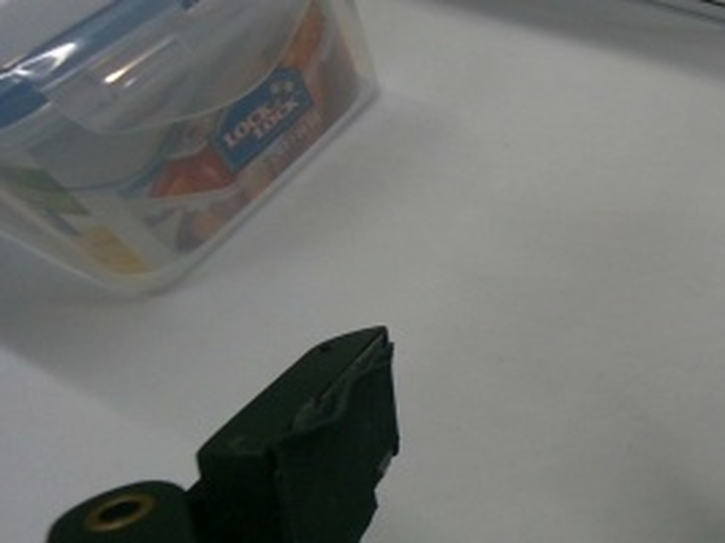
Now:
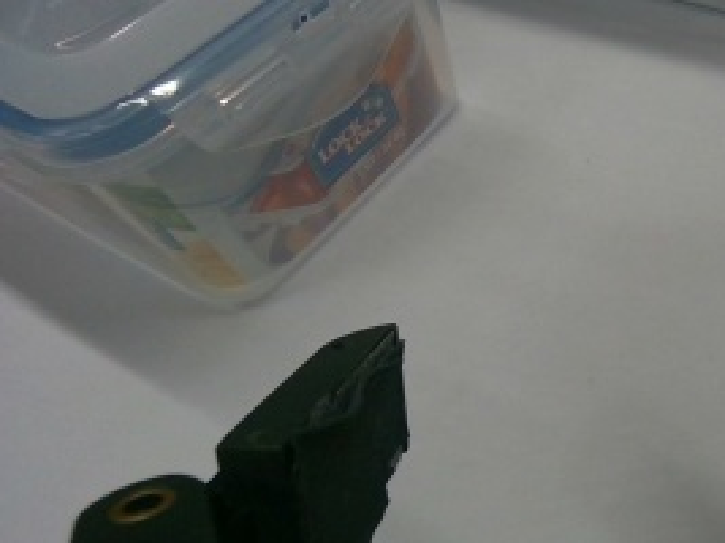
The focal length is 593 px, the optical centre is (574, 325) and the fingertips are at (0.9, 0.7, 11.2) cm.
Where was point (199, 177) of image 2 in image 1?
[88, 159]
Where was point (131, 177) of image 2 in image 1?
[10, 158]
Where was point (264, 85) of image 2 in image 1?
[154, 64]
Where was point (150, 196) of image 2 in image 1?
[35, 179]
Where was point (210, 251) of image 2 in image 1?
[109, 236]
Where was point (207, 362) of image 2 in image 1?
[113, 352]
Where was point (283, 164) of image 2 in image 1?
[185, 147]
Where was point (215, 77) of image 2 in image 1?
[97, 54]
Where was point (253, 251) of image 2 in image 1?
[157, 236]
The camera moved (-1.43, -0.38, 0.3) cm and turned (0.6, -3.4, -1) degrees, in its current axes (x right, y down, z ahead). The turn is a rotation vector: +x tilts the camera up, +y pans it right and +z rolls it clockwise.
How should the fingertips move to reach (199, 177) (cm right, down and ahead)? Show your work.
In image 1: (88, 159)
Lens distortion: small
With the camera's turn undone = (88, 159) rotated by (-0.6, 3.4, 1) degrees = (148, 165)
Shift in x = 148 - 199 = -51 px
Pixels from centre = 148 - 574 = -426 px
Depth = (focal length * move right - pixels from centre * move ahead) / shift = (593 * (-1.43) - (-426) * 0.3) / (-51) = (-847.99 - (-127.8)) / (-51) = -720.19 / (-51) = 14.1 cm
Right of the camera = (x - centre x) * depth / focal length = (199 - 574) * 14.1 / 593 = -8.9 cm
Down from the camera = (y - centre y) * depth / focal length = (177 - 325) * 14.1 / 593 = -3.5 cm
Offset = (right, down, depth) - fingertips = (-8.9, -3.5, 14.1) - (0.9, 0.7, 11.2) = (-9.8, -4.2, 2.9) cm
Would the fingertips close on that exact spot? no
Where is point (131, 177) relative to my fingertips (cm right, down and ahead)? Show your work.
In image 1: (10, 158)
Lens distortion: small
With the camera's turn undone = (10, 158) rotated by (-0.6, 3.4, 1) degrees = (78, 164)
Shift in x = 78 - 131 = -53 px
Pixels from centre = 78 - 574 = -496 px
Depth = (focal length * move right - pixels from centre * move ahead) / shift = (593 * (-1.43) - (-496) * 0.3) / (-53) = (-847.99 - (-148.8)) / (-53) = -699.19 / (-53) = 13.2 cm
Right of the camera = (x - centre x) * depth / focal length = (131 - 574) * 13.2 / 593 = -9.9 cm
Down from the camera = (y - centre y) * depth / focal length = (177 - 325) * 13.2 / 593 = -3.3 cm
Offset = (right, down, depth) - fingertips = (-9.9, -3.3, 13.2) - (0.9, 0.7, 11.2) = (-10.8, -4.0, 2.0) cm
Would the fingertips close on that exact spot? no
